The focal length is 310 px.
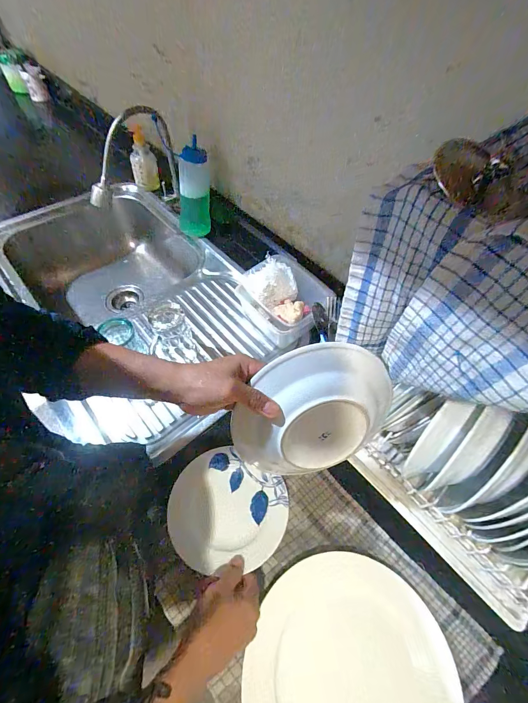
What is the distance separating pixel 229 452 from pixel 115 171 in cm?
103.9

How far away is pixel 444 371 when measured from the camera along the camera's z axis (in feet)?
0.930

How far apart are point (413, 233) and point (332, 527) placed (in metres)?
0.461

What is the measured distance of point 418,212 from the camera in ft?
0.777

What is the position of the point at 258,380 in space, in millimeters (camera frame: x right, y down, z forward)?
(-7, 34, 366)

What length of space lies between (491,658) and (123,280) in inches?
48.78

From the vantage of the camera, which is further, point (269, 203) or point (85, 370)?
point (269, 203)

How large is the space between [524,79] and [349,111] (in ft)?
0.781

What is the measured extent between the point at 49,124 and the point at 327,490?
1.909m

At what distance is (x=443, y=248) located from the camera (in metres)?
0.236

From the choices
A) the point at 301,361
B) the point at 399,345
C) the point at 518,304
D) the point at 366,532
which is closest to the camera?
the point at 518,304

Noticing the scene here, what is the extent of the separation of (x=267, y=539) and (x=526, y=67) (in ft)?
2.478

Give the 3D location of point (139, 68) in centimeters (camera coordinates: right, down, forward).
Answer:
(-27.7, -63.2, 69.3)

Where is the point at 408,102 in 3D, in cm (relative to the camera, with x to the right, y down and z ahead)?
(21.6, -37.3, 46.5)

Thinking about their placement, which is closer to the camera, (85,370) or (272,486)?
(85,370)

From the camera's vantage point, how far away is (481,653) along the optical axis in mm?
431

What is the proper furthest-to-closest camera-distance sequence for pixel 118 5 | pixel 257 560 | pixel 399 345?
pixel 118 5 → pixel 257 560 → pixel 399 345

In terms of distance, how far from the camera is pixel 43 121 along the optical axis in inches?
56.53

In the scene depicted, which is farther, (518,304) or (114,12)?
(114,12)

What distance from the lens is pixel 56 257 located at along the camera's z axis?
1.145m

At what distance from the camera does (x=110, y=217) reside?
42.96 inches

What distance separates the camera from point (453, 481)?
428 mm

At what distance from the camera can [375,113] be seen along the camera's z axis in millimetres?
464
